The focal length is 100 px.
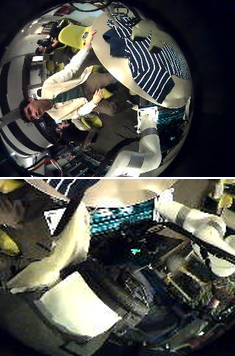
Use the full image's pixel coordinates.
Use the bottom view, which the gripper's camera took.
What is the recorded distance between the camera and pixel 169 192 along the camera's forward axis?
0.358m

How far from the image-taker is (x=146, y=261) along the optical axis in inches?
14.72

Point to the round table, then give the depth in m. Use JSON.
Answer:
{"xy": [153, 187], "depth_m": 0.254}

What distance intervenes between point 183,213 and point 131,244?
10.19 inches

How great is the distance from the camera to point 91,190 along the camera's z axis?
0.197 m

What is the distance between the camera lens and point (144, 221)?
0.448m

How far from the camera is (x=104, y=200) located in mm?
235

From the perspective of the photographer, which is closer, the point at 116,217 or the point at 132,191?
the point at 132,191

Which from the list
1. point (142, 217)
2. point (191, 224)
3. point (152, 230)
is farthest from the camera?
point (152, 230)

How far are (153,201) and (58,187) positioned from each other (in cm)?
40.3

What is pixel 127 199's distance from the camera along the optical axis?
257mm

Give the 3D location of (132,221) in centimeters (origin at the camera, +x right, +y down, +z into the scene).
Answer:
(7.2, -19.7, 41.8)

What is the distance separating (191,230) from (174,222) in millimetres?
86

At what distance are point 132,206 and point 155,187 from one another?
0.128 m

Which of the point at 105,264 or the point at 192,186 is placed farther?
the point at 192,186

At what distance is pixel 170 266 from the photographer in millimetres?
2795

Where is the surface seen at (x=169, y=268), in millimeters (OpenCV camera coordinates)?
(1383, 166, 2851)

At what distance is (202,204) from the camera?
1.882 meters
